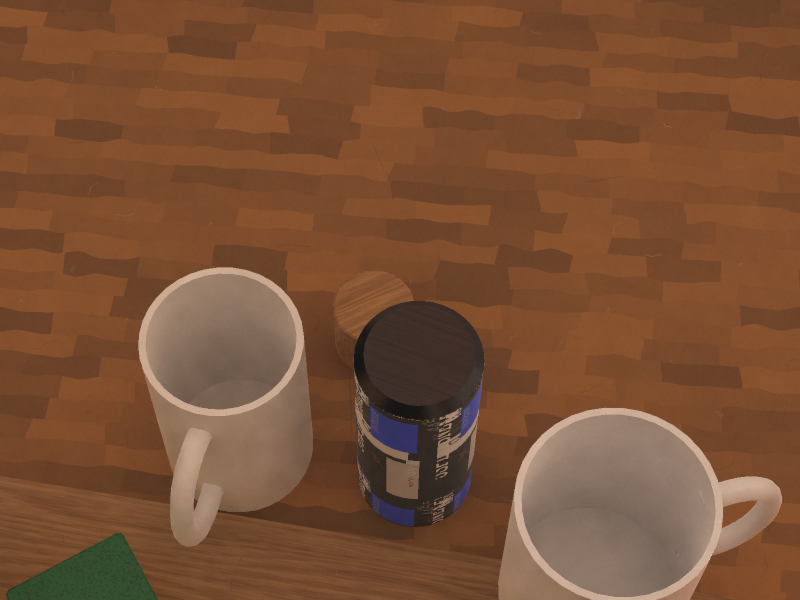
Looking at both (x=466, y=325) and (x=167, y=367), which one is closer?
(x=466, y=325)

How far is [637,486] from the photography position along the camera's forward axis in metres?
0.791

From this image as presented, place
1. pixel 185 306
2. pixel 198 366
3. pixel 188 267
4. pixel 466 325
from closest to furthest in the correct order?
pixel 466 325
pixel 185 306
pixel 198 366
pixel 188 267

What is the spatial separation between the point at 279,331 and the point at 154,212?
0.145 m

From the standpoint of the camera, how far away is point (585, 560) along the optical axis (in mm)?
817

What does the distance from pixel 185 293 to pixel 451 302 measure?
16.5 cm

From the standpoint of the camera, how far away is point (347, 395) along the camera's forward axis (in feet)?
2.824

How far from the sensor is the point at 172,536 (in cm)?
82.5

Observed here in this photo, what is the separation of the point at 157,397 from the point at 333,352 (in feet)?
0.470

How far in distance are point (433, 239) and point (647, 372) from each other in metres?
0.126

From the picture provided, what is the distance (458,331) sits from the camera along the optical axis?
728mm

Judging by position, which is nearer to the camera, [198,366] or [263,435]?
[263,435]

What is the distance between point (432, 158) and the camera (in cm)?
92.2

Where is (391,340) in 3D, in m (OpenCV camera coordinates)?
(-0.003, 0.016, 0.725)

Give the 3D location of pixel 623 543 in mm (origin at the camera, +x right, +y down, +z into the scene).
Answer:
(102, 112, 821)

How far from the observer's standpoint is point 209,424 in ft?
2.432

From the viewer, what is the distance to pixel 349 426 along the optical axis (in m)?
0.853
